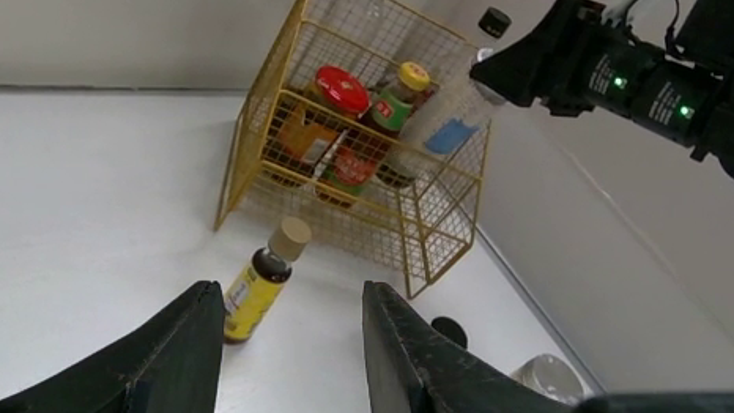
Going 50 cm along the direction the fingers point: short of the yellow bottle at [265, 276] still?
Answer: No
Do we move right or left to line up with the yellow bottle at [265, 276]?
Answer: left
